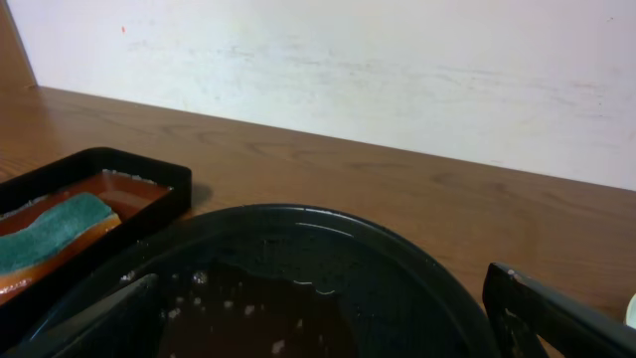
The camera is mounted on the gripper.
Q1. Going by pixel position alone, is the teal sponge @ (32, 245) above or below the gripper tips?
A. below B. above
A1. B.

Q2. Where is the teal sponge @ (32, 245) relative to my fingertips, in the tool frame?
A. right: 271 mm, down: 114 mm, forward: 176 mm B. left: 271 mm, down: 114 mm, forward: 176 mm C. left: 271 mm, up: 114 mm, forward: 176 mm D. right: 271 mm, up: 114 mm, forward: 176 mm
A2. B.

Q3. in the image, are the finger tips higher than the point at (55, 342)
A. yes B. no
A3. A.

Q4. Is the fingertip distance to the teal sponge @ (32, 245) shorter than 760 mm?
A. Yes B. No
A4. A.

